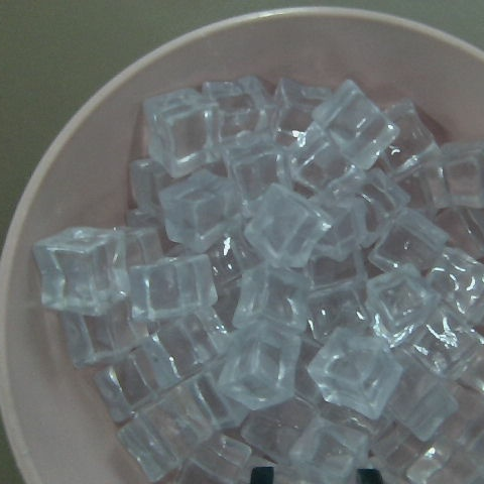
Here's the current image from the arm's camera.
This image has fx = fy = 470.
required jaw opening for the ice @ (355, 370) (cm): 3.3
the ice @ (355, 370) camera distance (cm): 18.9
